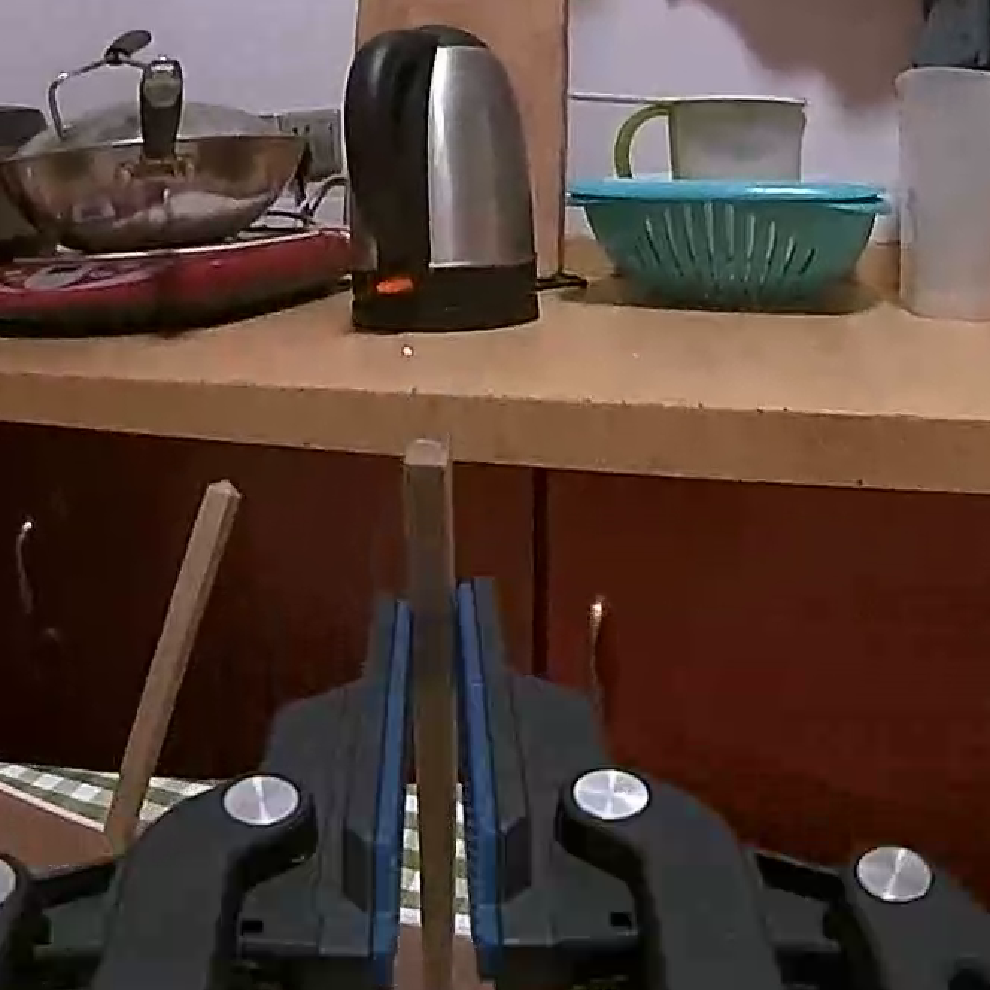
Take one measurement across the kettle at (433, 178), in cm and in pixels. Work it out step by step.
Real size: about 13.7 cm
Edge pixels: (349, 183), (527, 173)
Size in pixels = sqrt((527 - 349)^2 + (183 - 173)^2) = 178 px
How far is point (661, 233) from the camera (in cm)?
73.3
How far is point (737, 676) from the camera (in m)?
0.482
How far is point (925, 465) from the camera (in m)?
0.404
